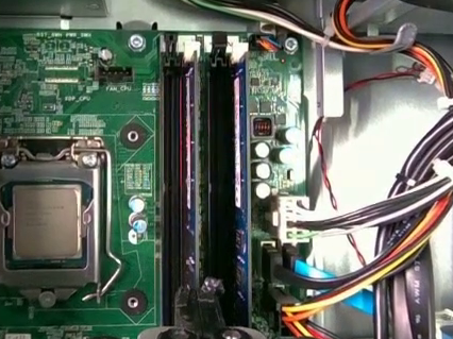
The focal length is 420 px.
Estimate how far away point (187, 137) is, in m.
0.186
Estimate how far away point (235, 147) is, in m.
0.180
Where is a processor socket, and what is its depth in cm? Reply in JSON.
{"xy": [47, 210], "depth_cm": 18.4}
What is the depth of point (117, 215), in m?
0.191
